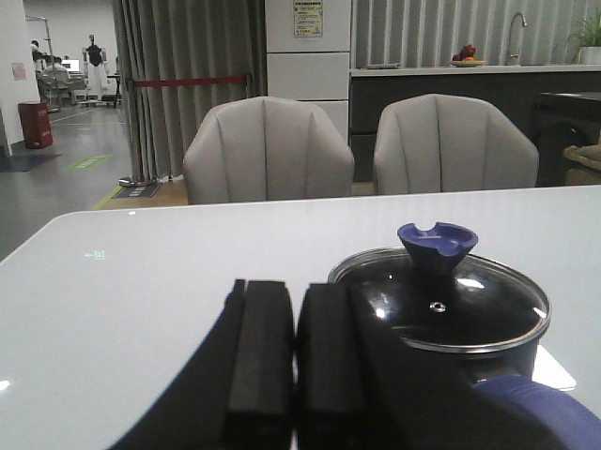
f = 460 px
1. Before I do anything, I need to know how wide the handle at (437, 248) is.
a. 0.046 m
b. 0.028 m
a
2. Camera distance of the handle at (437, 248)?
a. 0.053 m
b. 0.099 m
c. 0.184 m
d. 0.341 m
d
